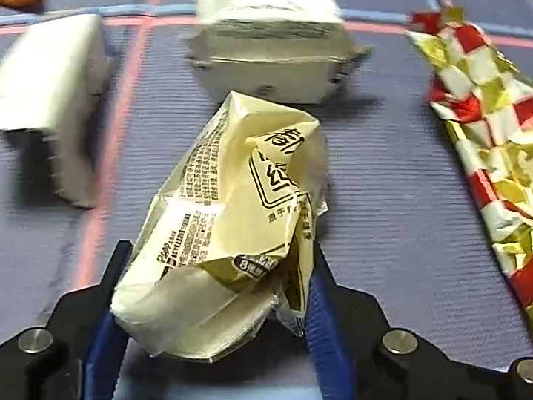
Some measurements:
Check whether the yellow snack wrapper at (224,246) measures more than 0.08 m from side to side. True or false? false
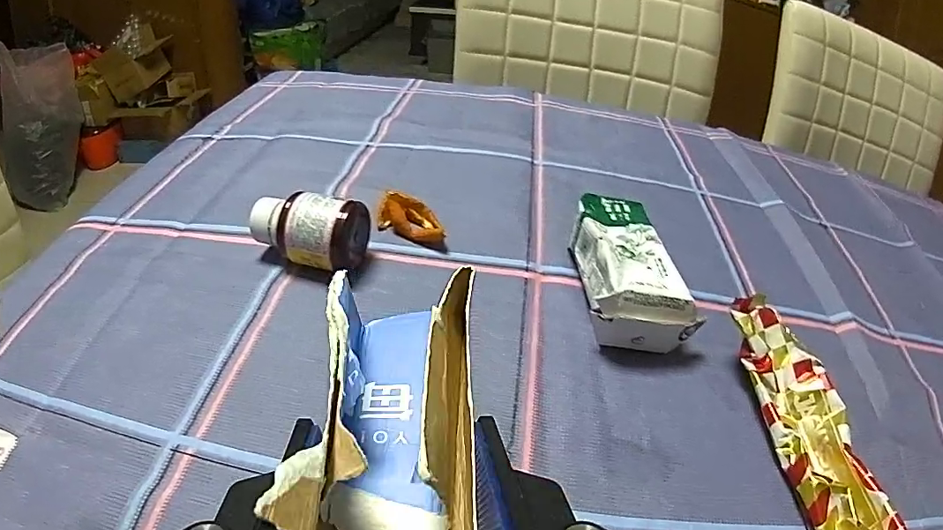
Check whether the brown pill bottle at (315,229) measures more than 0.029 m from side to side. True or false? true
